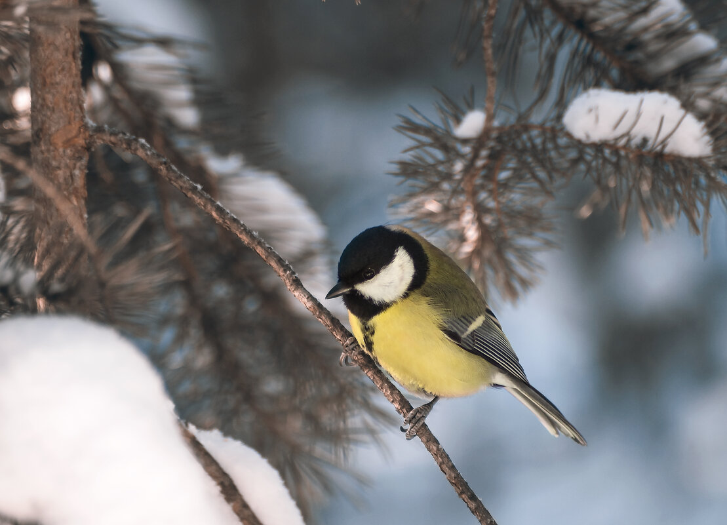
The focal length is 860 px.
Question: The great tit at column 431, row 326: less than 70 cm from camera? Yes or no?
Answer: Yes

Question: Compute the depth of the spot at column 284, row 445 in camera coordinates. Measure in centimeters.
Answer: 30 cm

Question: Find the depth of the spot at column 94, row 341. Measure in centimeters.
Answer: 21 cm

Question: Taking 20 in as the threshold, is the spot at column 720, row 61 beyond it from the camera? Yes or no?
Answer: No

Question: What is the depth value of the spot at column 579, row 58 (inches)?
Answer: 12 in

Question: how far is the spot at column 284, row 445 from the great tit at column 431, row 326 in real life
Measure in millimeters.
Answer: 79 mm

